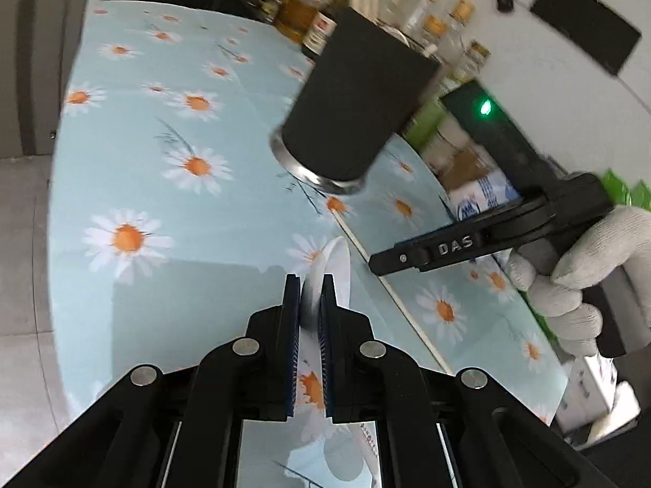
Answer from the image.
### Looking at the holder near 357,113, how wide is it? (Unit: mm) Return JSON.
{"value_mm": 101}

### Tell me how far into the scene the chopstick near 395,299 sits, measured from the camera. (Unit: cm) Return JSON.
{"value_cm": 26.8}

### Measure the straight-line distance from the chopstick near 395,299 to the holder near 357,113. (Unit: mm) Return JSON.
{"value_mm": 165}

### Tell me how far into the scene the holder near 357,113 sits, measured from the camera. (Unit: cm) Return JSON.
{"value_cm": 28.1}

